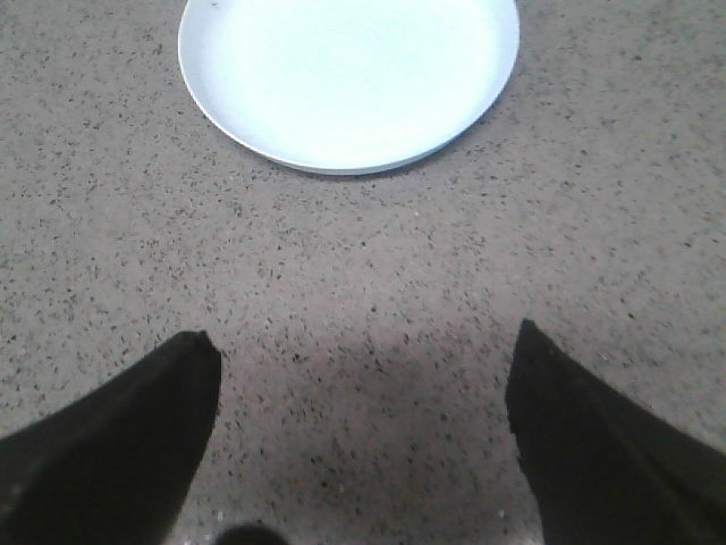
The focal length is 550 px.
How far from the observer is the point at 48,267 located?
272mm

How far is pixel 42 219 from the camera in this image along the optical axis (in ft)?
0.931

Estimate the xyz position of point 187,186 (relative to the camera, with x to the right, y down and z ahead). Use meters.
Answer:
(-0.091, -0.031, 0.288)

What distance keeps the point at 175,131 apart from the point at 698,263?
269 mm

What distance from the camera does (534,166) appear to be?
283 mm

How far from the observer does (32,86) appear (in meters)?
0.322

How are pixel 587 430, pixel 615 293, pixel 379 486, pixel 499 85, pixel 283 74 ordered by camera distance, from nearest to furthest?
pixel 587 430 < pixel 379 486 < pixel 615 293 < pixel 499 85 < pixel 283 74

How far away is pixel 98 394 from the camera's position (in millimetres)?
85

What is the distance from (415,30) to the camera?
12.82 inches

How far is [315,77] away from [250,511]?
0.725 feet

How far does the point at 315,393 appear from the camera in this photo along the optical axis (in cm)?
24.0

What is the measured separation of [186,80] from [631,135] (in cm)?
23.1

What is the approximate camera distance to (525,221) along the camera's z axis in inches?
10.62

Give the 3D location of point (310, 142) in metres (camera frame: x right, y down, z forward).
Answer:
(-0.028, -0.055, 0.294)

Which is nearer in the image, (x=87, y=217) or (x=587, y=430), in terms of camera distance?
(x=587, y=430)

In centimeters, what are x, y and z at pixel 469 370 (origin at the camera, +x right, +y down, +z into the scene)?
(4.6, 5.3, 24.1)

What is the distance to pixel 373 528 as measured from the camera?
0.715 feet

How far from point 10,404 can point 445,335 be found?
19.3cm

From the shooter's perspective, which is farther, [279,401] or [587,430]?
[279,401]

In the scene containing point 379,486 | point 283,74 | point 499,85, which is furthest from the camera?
point 283,74

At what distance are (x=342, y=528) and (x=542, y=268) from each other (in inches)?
5.57

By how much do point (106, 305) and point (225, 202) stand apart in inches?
2.91

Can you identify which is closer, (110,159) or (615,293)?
(615,293)
